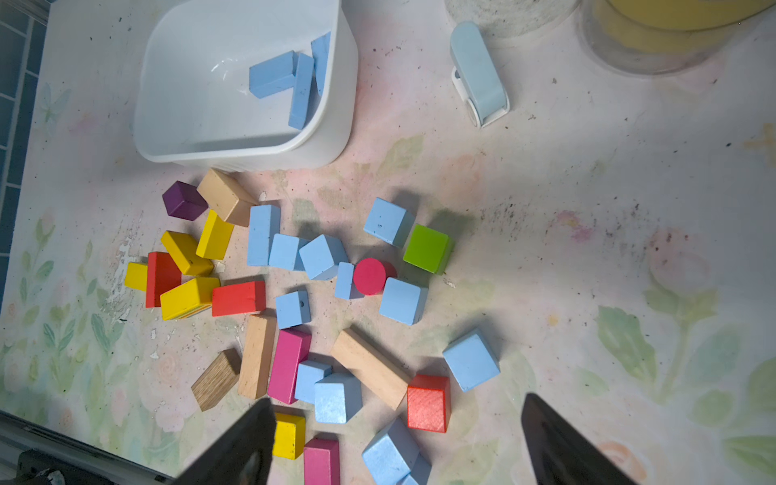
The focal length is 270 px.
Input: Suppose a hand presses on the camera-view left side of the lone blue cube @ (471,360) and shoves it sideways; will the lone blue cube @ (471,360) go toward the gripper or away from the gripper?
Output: away from the gripper
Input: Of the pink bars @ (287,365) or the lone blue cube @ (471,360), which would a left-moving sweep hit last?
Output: the pink bars
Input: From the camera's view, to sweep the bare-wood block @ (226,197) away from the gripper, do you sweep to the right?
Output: no
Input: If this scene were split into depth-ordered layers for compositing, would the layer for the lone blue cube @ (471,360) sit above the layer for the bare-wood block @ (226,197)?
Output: yes
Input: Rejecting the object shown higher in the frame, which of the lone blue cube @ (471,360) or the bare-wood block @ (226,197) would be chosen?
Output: the lone blue cube
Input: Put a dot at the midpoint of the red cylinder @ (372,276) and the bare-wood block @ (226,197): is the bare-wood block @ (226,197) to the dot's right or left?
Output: left
